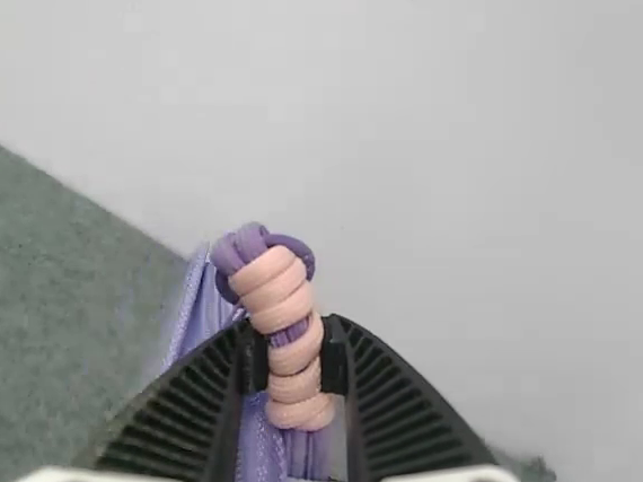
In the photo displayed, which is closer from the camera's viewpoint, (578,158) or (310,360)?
(310,360)

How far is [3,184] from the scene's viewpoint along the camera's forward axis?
1.576ft

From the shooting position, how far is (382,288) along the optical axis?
570 millimetres

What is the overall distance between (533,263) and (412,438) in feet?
1.646

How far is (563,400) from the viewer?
2.048ft

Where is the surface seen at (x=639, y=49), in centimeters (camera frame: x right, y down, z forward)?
(27.9, -16.9, 44.9)

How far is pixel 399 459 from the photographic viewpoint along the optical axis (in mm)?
85

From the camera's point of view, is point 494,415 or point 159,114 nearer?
point 159,114

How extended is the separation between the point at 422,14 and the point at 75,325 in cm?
39.1

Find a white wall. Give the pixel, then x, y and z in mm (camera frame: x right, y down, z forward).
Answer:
[469, 129], at (141, -106, 486)

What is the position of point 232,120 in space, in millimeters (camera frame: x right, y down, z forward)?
(-84, -115, 484)

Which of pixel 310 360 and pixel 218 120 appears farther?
pixel 218 120

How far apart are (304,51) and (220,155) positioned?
12.9cm

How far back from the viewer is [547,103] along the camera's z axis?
0.471m

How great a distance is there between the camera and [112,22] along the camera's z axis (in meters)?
0.434

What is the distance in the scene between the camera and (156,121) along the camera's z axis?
0.482 metres

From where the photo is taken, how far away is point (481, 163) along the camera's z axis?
19.75 inches

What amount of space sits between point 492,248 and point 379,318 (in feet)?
0.477
